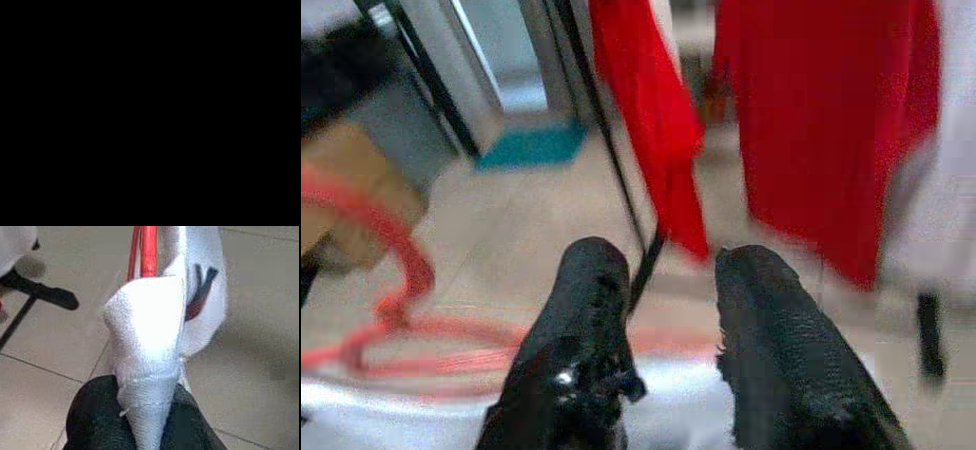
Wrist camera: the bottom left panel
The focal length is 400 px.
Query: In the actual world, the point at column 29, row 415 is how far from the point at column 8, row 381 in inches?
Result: ~4 inches.
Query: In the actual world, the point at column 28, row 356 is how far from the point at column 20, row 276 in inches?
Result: ~9 inches.
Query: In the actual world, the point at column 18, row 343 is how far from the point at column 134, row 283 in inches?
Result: ~38 inches.
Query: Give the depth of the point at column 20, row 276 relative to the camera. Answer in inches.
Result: ~42 inches.
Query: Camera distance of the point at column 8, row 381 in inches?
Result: ~37 inches.
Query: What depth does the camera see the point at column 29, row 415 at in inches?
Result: ~35 inches.
